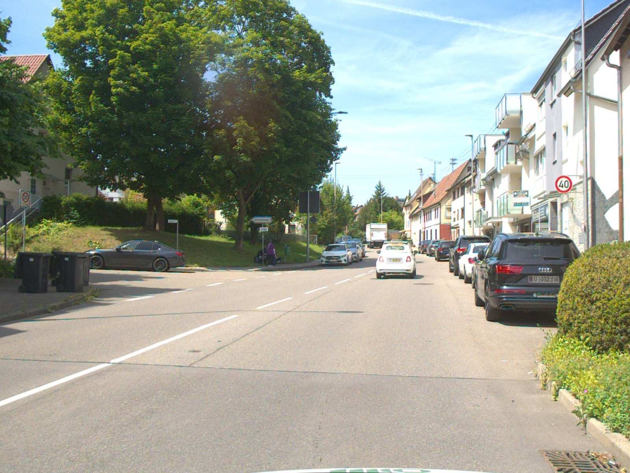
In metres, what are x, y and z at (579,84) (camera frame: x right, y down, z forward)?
(9.39, -5.16, 22.16)

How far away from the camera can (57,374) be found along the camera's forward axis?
7.43 meters

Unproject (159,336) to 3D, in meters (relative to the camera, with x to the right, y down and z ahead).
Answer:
(-2.50, 1.53, 10.38)

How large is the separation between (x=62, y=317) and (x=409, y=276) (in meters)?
17.4

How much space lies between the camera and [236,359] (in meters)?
8.41

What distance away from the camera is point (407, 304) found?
15452 mm

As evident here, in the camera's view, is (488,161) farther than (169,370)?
Yes

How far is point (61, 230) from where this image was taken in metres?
38.4

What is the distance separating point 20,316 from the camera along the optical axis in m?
12.6

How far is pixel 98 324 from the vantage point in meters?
11.8

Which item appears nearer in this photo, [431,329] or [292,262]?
[431,329]

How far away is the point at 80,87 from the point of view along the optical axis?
1369 inches

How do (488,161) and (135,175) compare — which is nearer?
(135,175)

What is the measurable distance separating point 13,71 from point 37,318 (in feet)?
25.2

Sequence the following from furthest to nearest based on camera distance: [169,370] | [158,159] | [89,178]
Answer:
[89,178] → [158,159] → [169,370]

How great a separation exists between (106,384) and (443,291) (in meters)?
14.2

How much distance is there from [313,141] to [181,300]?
25954mm

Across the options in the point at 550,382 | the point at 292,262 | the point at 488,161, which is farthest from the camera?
the point at 488,161

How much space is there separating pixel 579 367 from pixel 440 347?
3433 millimetres

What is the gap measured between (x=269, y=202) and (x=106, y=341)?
4195 cm

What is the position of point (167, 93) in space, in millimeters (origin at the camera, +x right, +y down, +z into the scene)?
(-8429, -7758, 36691)

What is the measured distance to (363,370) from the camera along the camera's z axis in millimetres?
7639

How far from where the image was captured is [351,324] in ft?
39.0
